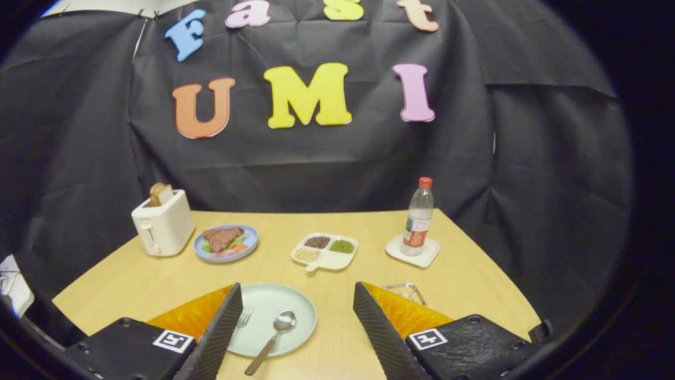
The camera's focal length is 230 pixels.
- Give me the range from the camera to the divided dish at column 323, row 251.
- Roughly 56.7 cm
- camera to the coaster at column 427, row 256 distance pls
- Roughly 53.3 cm
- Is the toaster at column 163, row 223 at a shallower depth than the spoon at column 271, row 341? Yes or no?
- No
